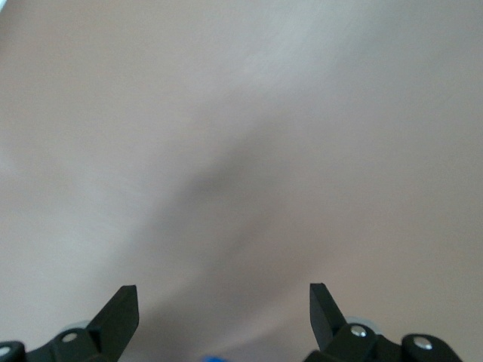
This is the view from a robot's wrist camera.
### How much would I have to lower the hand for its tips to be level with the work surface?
~27.0 cm

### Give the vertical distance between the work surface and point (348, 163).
~0.0 cm

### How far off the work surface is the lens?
~40.7 cm

